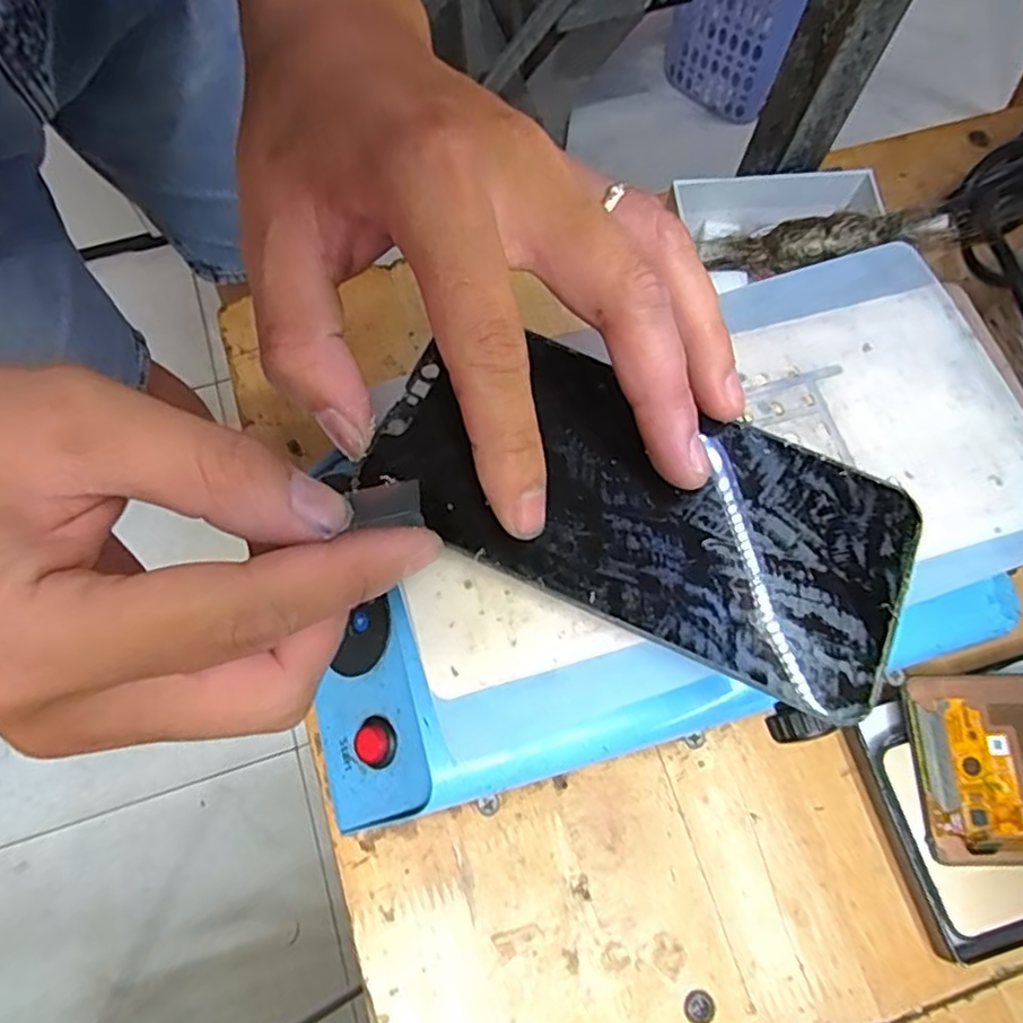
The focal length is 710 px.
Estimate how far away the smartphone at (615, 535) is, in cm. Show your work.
Edge pixels: (405, 393), (898, 624)
Physical span across the line of sight ≈ 14.7 cm
Apparent span = sqrt((898 - 405)^2 + (624 - 393)^2) = 544 px
Depth = focal length * physical span / apparent span = 710 * 14.7 / 544 = 19.2 cm
